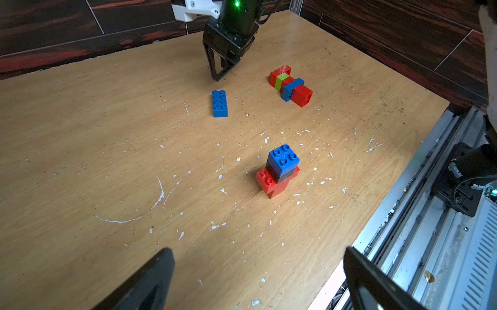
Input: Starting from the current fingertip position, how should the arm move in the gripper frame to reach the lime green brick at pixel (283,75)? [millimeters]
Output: Estimate: 80 mm to the right, 59 mm up and 430 mm forward.
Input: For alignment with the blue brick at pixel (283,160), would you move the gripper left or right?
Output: Right, no doubt.
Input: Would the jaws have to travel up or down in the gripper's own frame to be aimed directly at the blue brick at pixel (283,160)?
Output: To aim directly at the blue brick at pixel (283,160), the end effector must shift, in its own frame, down.
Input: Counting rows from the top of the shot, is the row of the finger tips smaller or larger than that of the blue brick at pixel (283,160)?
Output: The row number is larger for the finger tips.
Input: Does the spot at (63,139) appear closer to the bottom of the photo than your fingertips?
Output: No.
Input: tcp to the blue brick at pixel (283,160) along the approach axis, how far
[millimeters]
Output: Around 144 mm forward.
